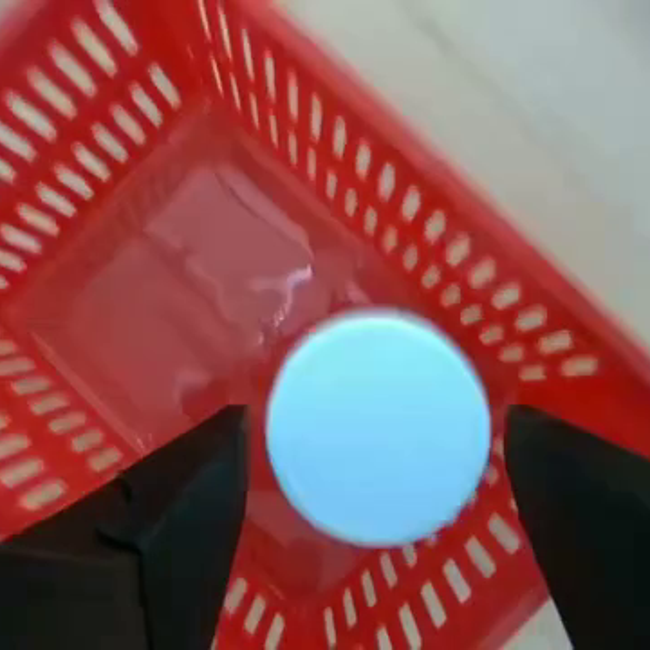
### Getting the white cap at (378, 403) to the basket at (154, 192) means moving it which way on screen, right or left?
left

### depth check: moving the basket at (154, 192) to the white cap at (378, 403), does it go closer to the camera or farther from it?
closer

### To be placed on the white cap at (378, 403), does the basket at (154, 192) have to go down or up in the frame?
down

